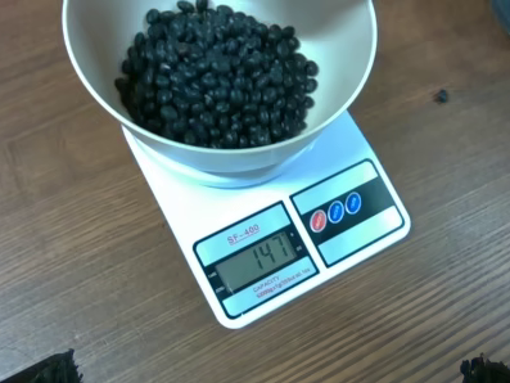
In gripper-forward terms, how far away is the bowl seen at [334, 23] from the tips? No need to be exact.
23 centimeters
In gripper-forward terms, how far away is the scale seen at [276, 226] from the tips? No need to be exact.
18 centimeters
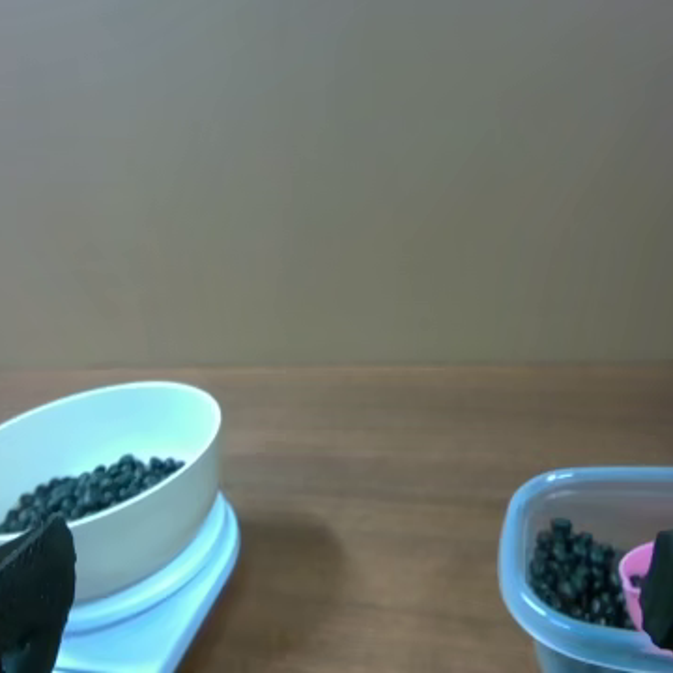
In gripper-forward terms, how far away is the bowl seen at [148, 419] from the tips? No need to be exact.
30 centimeters
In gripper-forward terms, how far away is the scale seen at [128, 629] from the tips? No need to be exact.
16 centimeters
